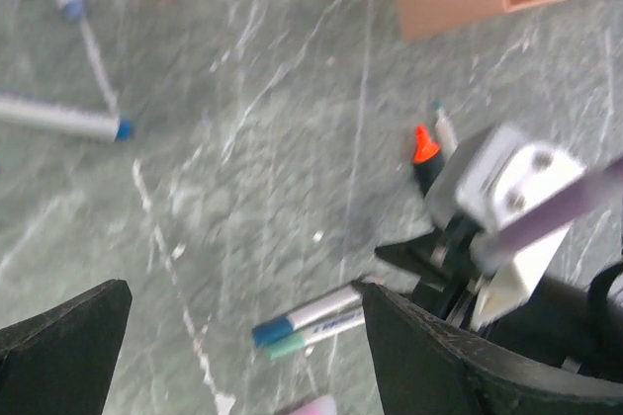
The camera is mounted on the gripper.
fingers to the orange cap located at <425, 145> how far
The orange cap located at <425, 145> is 270 millimeters away.
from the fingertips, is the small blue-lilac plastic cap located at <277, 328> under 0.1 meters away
no
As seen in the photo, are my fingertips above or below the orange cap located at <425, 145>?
The fingertips appear below the orange cap located at <425, 145> in the photo.
